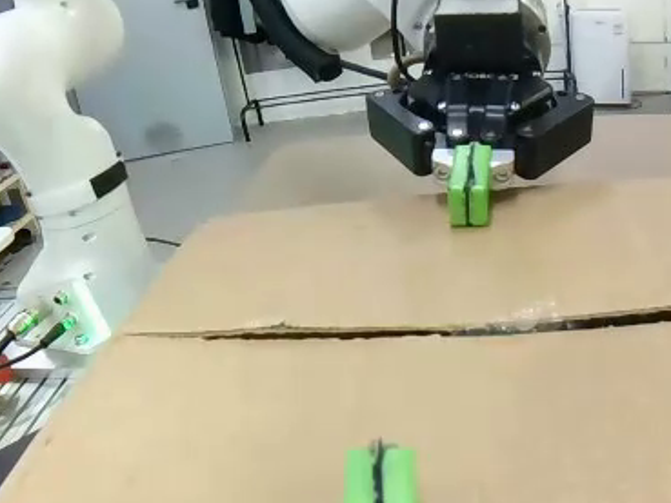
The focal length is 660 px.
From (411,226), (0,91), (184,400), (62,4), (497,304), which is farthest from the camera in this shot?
(62,4)

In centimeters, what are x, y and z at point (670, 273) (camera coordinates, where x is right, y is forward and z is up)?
(12.7, 22.3, -0.6)

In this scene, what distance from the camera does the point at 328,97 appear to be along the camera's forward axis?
4136 mm

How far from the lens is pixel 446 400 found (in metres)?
0.182

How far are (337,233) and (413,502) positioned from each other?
0.193 metres

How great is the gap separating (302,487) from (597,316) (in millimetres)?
120

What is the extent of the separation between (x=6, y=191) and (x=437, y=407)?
11.296 ft

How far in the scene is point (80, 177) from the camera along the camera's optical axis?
64.8cm

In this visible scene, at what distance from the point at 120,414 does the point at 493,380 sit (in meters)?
0.117

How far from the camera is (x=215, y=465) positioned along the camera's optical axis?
166mm

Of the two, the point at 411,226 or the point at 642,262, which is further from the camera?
the point at 411,226

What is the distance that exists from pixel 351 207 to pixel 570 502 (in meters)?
0.213

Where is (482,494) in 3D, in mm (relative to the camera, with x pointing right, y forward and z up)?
(35, 144, -58)

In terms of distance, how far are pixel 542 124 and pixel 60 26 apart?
0.484m

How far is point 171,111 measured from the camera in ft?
12.810

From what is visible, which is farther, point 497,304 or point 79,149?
point 79,149

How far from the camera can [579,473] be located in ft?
0.478

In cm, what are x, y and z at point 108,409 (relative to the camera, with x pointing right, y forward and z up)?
(-7.4, 19.7, -5.0)

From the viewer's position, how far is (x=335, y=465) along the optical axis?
0.525ft

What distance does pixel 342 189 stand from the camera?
2.106 ft

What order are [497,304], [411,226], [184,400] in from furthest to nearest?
[411,226] → [497,304] → [184,400]

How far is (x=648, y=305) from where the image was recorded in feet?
0.685

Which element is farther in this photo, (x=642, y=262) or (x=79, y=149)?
(x=79, y=149)
